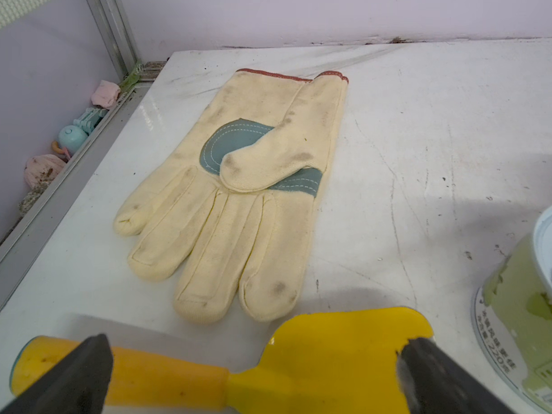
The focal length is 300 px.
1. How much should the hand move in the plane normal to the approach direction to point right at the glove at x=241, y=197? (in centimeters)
1.3 centimeters to the left / 2.2 centimeters down
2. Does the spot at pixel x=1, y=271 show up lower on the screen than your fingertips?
no
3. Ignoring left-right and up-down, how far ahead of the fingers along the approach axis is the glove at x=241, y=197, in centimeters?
about 13.2 centimeters
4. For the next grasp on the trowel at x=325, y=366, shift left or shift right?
right
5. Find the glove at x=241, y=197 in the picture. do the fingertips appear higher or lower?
lower
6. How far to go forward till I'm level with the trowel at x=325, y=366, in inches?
about 1.3 inches
